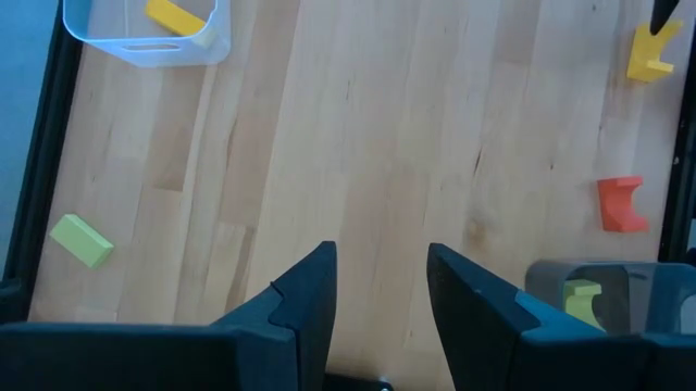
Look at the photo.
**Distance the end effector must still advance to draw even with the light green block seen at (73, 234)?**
25.3 centimeters

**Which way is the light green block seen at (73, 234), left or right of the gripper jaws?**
Left

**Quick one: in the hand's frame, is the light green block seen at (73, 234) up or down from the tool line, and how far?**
11.3 centimeters down

